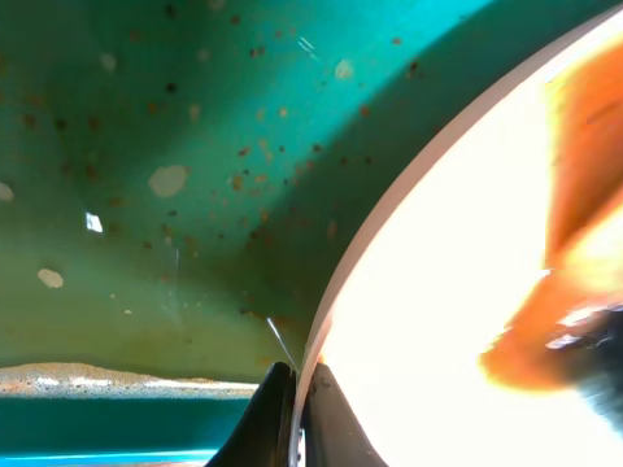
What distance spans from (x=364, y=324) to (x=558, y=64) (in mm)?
70

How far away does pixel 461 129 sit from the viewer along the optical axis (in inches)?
3.47

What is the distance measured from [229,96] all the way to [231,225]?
0.026m

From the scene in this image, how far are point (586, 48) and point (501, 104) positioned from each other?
18mm

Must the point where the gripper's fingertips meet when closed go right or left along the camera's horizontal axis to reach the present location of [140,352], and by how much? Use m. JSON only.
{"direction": "left", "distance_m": 0.037}

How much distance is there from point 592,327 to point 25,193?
0.132 metres

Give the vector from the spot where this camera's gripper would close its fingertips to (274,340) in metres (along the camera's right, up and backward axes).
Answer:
(-0.005, 0.007, -0.012)

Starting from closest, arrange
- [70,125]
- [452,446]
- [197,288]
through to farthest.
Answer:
[70,125] → [197,288] → [452,446]

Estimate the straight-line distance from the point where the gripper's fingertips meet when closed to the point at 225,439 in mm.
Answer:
31

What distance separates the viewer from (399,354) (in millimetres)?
114

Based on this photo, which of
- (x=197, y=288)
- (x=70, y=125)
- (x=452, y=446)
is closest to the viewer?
(x=70, y=125)

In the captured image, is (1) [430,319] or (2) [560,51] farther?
(1) [430,319]

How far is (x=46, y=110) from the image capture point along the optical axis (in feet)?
0.215

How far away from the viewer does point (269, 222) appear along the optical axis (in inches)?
3.44

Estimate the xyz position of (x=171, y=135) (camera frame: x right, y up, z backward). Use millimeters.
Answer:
(-24, 17, -73)

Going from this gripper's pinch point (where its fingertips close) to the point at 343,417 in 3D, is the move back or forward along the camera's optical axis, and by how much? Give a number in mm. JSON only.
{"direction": "back", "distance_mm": 27}

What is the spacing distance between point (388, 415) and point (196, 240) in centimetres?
7.8

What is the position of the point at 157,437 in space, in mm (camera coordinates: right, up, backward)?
(-38, -51, -103)

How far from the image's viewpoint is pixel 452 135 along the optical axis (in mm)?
88

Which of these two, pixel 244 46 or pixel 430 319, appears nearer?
pixel 244 46

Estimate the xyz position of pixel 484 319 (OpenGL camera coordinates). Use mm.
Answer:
(47, -23, -115)

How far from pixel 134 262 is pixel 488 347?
97 mm

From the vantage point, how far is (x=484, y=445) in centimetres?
14.0

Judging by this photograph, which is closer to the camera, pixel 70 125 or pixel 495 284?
pixel 70 125

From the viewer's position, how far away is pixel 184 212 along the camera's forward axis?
0.081m

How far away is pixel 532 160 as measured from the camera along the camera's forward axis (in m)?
0.094

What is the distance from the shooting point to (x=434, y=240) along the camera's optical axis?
0.324 feet
